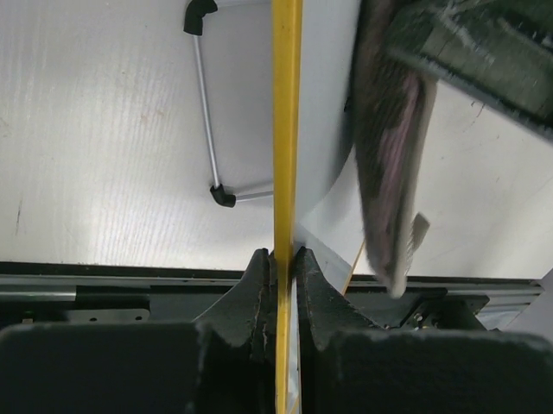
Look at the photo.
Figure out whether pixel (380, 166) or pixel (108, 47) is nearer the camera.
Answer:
That would be pixel (380, 166).
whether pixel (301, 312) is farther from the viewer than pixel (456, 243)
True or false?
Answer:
false
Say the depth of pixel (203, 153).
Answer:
It's 11.1 inches away.
